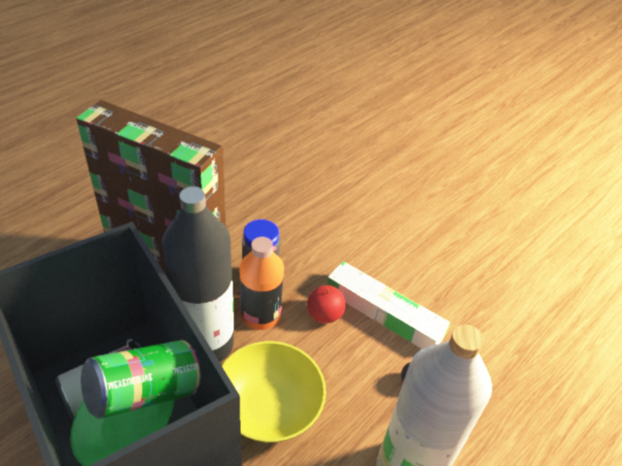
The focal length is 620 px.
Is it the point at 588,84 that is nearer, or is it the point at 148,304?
the point at 148,304

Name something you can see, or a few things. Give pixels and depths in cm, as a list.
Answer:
- box (388, 307): 98.1 cm
- can (139, 378): 65.9 cm
- bottle (437, 403): 64.4 cm

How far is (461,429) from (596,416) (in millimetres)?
361

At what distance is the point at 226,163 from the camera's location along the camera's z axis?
1.255 m

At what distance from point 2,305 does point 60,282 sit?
0.076 meters

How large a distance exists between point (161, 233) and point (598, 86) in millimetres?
1173

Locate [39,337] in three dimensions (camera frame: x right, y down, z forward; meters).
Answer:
(-0.383, 0.147, 0.849)

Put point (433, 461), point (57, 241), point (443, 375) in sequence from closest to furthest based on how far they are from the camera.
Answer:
point (443, 375) → point (433, 461) → point (57, 241)

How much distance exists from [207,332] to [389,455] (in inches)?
11.51

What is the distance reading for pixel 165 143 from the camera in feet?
2.648

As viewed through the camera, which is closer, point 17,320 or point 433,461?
point 433,461

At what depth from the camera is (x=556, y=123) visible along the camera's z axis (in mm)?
1429

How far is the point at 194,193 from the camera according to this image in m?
0.733

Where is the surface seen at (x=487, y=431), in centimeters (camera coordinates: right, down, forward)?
(24.8, 28.1, 88.9)

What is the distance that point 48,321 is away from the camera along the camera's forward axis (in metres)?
0.839

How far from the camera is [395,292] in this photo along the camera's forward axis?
3.291 feet

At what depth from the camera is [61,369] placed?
2.943ft

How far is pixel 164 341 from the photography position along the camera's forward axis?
89.8cm
